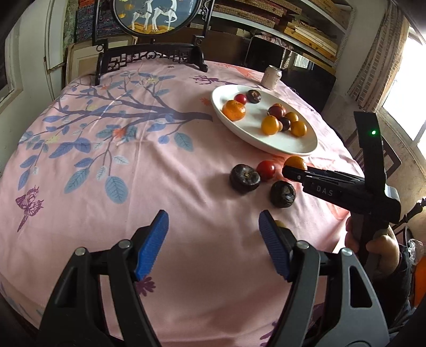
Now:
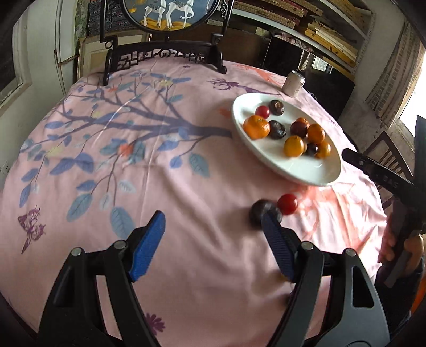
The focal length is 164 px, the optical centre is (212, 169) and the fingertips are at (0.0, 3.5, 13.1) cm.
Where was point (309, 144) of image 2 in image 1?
[284, 123]
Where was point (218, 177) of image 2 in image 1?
[201, 150]
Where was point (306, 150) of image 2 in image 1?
[282, 128]
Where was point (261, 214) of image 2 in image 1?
[241, 174]
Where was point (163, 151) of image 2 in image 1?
[152, 131]
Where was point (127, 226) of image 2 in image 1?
[121, 191]
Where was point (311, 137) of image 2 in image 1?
[287, 118]
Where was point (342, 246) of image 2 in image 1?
[327, 212]
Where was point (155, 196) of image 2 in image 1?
[145, 165]
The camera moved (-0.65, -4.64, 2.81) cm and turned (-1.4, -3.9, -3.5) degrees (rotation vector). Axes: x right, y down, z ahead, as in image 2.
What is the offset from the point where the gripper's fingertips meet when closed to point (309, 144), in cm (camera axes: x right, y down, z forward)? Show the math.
Same point in image 1: (284, 123)
Lens distortion: large, but it has little effect on this depth
With the camera's turn undone = (284, 123) rotated by (1.4, 3.9, 3.5) degrees = (301, 122)
Shift in y = 122 - 144 = -22 px
Pixels from centre = 122 - 169 = -47 px
Depth = (focal length * move down - pixels from centre * move ahead) / shift = (164 * (-4.64) - (-47) * 2.81) / (-22) = (-760.96 - (-132.07)) / (-22) = -628.89 / (-22) = 28.6 cm
Right of the camera: about 19.5 cm
Down from the camera: about -5.0 cm
From the fingertips = (right, down, depth) - fingertips = (19.5, -5.0, 28.6) - (0.0, 3.5, 13.1) = (19.5, -8.5, 15.5) cm
Is that point where the fingertips would close? no
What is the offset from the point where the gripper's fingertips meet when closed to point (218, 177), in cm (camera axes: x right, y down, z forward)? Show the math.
Same point in image 1: (201, 150)
Lens distortion: small
With the camera's turn undone = (201, 150) rotated by (1.4, 3.9, 3.5) degrees = (213, 146)
Shift in y = 146 - 177 = -31 px
Pixels from centre = 146 - 169 = -23 px
Depth = (focal length * move down - pixels from centre * move ahead) / shift = (164 * (-4.64) - (-23) * 2.81) / (-31) = (-760.96 - (-64.63)) / (-31) = -696.33 / (-31) = 22.5 cm
Right of the camera = (x - centre x) * depth / focal length = (218 - 212) * 22.5 / 164 = 0.8 cm
Down from the camera = (y - centre y) * depth / focal length = (177 - 169) * 22.5 / 164 = 1.1 cm
From the fingertips = (right, down, depth) - fingertips = (0.8, 1.1, 22.5) - (0.0, 3.5, 13.1) = (0.8, -2.4, 9.4) cm
Is that point where the fingertips would close? no
